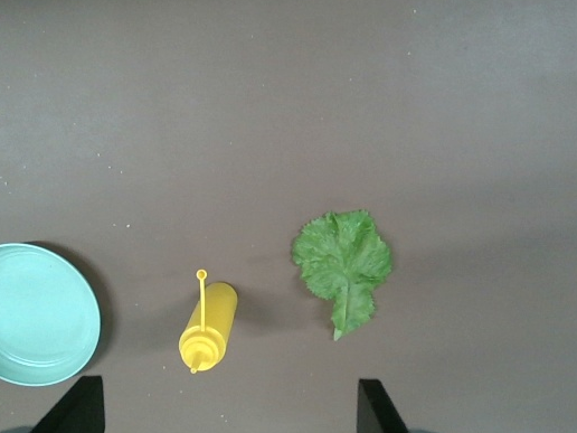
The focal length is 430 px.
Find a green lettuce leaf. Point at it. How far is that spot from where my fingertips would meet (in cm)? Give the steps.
Where the fingertips would meet: pixel (234, 388), depth ≈ 16.4 cm
Green lettuce leaf: pixel (341, 254), depth ≈ 54.4 cm
Forward = object depth - fingertip depth = 54.4 - 16.4 = 38.0 cm
Right of the fingertips ≈ 10.9 cm
Down from the fingertips ≈ -3.0 cm
Total distance = √(forward² + right² + down²) = √(38.0² + 10.9² + (-3.0)²) = 39.6 cm
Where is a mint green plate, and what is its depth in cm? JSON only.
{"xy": [26, 318], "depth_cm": 58.0}
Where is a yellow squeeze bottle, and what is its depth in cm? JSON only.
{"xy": [205, 338], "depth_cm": 28.8}
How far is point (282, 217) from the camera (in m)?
0.545
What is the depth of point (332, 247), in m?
0.544
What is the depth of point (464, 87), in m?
0.504
